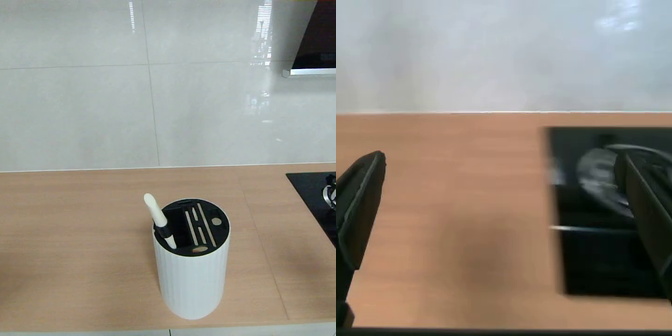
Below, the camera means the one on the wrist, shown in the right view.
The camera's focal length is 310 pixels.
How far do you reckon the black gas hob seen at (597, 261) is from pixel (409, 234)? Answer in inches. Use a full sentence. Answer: Going straight from the black gas hob seen at (597, 261) to pixel (409, 234) covers 12.1 inches.
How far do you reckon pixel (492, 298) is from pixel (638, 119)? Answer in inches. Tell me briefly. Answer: Going straight from pixel (492, 298) to pixel (638, 119) covers 22.1 inches.
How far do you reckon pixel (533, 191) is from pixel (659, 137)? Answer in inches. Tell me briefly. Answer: Going straight from pixel (533, 191) to pixel (659, 137) covers 12.8 inches.
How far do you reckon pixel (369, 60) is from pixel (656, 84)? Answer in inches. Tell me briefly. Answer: Going straight from pixel (369, 60) to pixel (656, 84) covers 27.6 inches.
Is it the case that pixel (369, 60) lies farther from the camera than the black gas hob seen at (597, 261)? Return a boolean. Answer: True
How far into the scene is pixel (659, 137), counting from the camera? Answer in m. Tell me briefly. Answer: The range from the camera to pixel (659, 137) is 0.694 metres.
